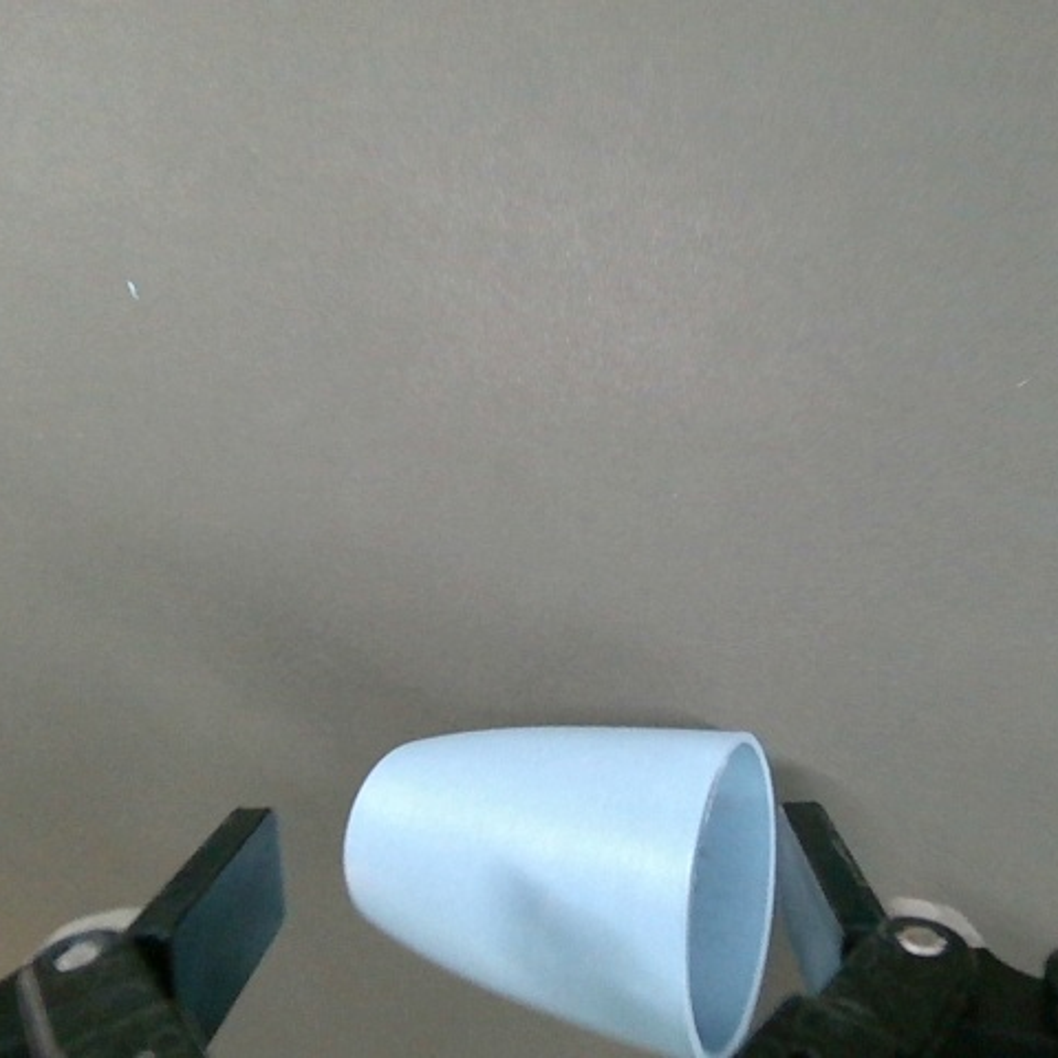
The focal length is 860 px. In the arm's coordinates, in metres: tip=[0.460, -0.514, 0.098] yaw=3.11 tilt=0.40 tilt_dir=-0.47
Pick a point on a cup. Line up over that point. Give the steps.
Cup: pixel (534, 871)
Spot straight below the gripper: (604, 812)
Error right in the image ~ -0.016 m
Error up in the image ~ -0.014 m
Image right, in the arm's axes = (cos(yaw), sin(yaw)) = (cos(3.11), sin(3.11)) = (-1.000, 0.032)
Image up, in the arm's axes = (-sin(yaw), cos(yaw)) = (-0.032, -1.000)
Move = error right * image right + error up * image up = -0.016 * (-1.000, 0.032) + (-0.014) * (-0.032, -1.000) = (0.016, 0.013) m
Goal = tip + move = (0.460, -0.514) + (0.016, 0.013) = (0.476, -0.501) m
Length of the move = sqrt(0.016**2 + 0.013**2) = 0.021 m
Lined up before the move (within 0.02 m)? 0.021 >= 0.02, so no
